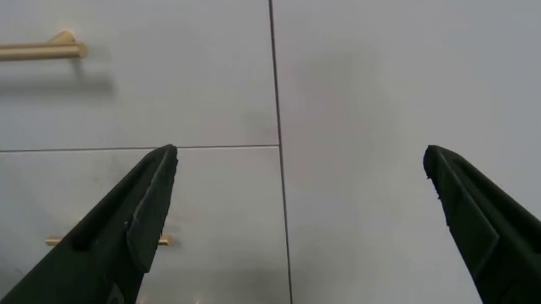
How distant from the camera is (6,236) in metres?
0.415

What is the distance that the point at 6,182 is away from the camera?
34.7 centimetres

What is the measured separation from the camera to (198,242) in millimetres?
424

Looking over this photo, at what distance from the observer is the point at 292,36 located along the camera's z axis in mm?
238

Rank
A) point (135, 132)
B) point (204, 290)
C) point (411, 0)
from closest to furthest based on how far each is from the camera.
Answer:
point (411, 0)
point (135, 132)
point (204, 290)

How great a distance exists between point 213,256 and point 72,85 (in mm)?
278

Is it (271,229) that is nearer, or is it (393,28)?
(393,28)

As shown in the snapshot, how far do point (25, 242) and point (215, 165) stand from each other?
0.298 metres

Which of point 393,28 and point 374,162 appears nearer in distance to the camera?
point 393,28

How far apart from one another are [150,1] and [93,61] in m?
0.070

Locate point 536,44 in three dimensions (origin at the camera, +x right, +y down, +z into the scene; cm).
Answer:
(19.6, -7.9, 23.7)

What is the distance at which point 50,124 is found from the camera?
29.4 centimetres

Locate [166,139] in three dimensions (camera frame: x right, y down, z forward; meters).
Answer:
(-0.094, -0.011, 0.303)

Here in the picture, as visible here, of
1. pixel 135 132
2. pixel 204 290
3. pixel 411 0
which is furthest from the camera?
pixel 204 290

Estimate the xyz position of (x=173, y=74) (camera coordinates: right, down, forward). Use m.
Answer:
(-0.076, -0.060, 0.262)

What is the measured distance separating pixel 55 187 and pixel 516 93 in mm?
446

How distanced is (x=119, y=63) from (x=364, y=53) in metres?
0.186

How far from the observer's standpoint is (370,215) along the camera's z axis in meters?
0.379

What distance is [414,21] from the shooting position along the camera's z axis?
0.228 m

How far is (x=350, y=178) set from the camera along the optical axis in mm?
337

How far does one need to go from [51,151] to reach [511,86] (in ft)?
1.346

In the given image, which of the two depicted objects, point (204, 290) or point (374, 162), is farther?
point (204, 290)

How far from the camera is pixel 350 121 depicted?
28.7 cm
